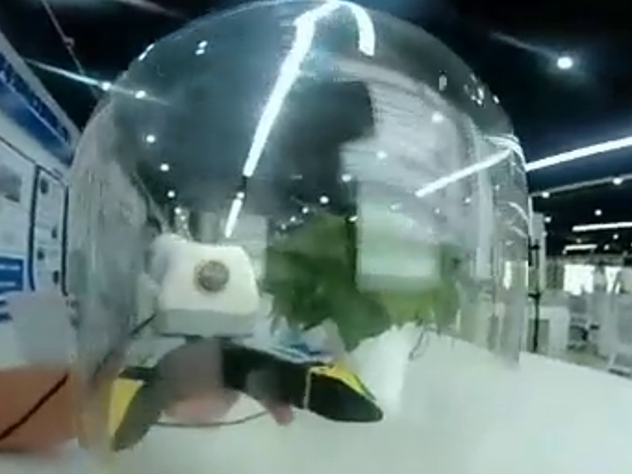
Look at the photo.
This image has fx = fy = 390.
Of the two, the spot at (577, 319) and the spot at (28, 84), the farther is the spot at (577, 319).
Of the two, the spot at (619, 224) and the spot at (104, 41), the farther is the spot at (619, 224).
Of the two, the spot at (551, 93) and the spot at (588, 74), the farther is the spot at (551, 93).
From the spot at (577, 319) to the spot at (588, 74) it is 292 centimetres.
